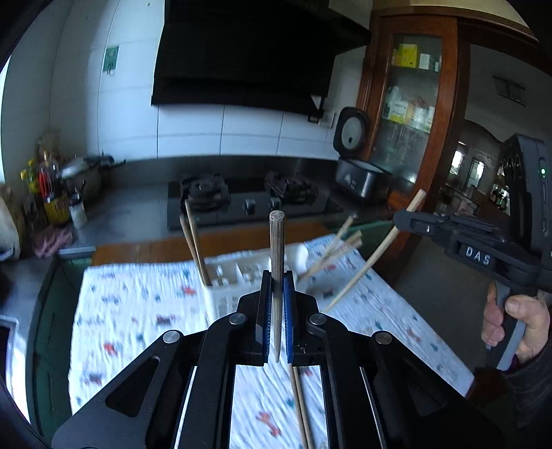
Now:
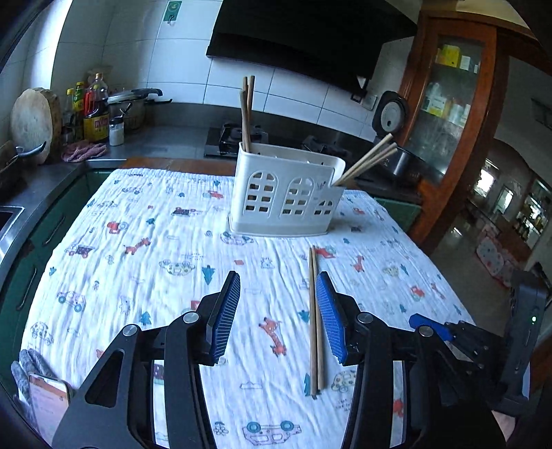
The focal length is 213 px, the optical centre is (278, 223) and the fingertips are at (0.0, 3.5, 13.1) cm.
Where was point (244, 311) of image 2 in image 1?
[242, 410]
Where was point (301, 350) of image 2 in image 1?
[292, 429]
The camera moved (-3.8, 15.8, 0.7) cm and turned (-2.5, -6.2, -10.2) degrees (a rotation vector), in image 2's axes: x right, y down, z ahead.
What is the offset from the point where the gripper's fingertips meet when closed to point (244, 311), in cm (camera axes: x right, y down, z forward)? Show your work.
Match in image 1: (242, 410)
Lens distortion: too large to triangulate
Estimated depth ≈ 24.2 cm
Right of the camera ≈ -4.1 cm
Down from the camera ≈ 10.8 cm
Offset = (right, down, depth) − fingertips = (-4.1, 10.8, 24.2) − (0.0, 3.5, 13.1) = (-4.1, 7.3, 11.1) cm
If I closed now, would that point be between the fingertips? no
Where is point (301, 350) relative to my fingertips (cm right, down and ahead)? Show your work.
Match in image 1: (292, 429)
Lens distortion: too large to triangulate
Estimated depth ≈ 21.4 cm
Right of the camera ≈ 2.6 cm
Down from the camera ≈ 14.7 cm
Offset = (right, down, depth) − fingertips = (2.6, 14.7, 21.4) − (0.0, 3.5, 13.1) = (2.6, 11.2, 8.3) cm
If I closed now, would that point be between the fingertips? no
